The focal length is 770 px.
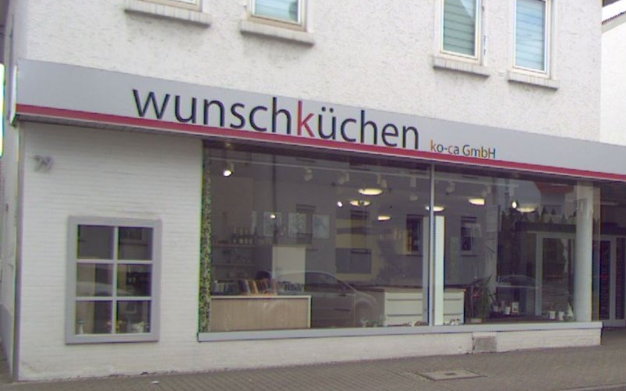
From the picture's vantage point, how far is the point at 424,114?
11.4 metres

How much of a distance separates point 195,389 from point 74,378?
5.06ft

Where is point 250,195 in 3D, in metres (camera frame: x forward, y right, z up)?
(16.15, -1.20, -0.01)

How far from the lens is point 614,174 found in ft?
42.0

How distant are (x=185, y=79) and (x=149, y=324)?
9.85 ft

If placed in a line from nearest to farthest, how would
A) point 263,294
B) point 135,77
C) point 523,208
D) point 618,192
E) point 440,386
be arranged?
point 440,386 < point 135,77 < point 263,294 < point 618,192 < point 523,208

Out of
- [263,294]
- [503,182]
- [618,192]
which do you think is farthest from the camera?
[618,192]

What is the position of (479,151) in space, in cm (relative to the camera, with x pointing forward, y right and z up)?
(1166, 258, 66)

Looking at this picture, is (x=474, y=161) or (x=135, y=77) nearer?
(x=135, y=77)

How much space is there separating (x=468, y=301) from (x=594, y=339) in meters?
3.44

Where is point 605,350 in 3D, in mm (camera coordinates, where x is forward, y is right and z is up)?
(11720, 4720, -2406)

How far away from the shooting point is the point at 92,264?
36.0 feet

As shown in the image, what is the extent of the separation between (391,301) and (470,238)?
3540 millimetres

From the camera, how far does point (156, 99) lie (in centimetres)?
997

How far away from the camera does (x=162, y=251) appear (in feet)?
33.9

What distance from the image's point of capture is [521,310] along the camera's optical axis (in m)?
14.4

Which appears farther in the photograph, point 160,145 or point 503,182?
point 503,182

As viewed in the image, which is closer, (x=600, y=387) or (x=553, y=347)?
(x=600, y=387)

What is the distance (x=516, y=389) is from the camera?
881cm

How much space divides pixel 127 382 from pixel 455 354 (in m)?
4.60

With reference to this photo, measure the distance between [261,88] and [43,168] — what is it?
9.61 feet

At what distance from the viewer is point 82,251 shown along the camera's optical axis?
10.4 metres

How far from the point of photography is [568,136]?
12.4 metres
